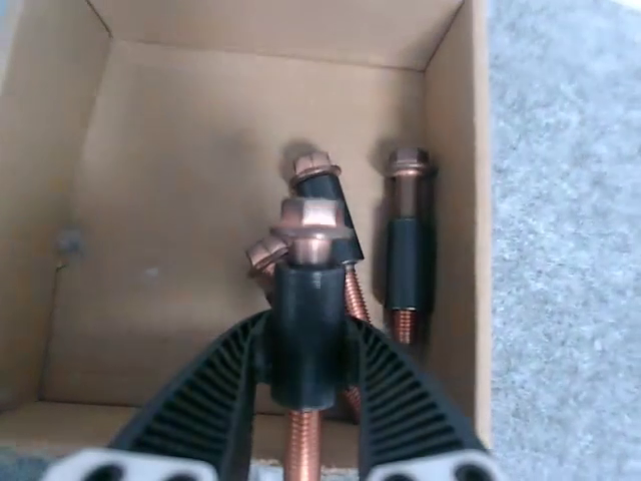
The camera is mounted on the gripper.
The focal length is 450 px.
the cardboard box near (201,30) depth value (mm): 180
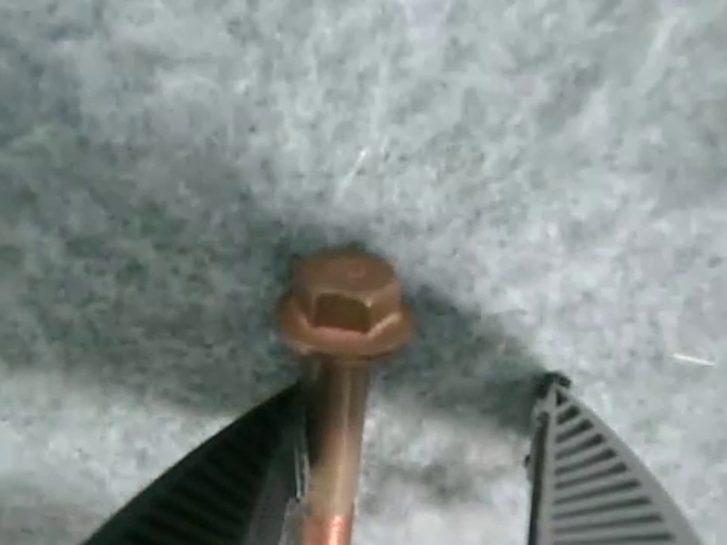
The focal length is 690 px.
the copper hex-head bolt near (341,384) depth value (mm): 114
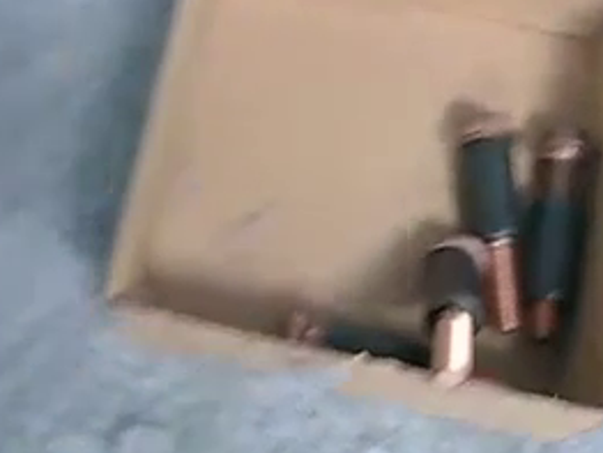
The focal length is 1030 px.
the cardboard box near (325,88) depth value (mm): 377
